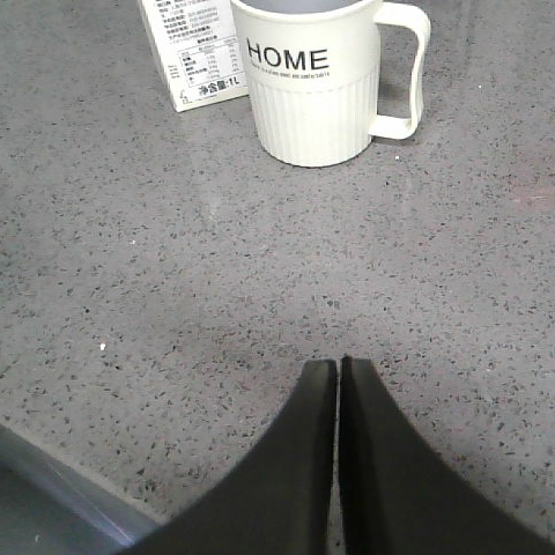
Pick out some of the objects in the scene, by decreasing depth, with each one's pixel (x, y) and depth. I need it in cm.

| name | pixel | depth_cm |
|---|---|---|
| white box | [194, 43] | 35.4 |
| white mug | [312, 76] | 29.5 |

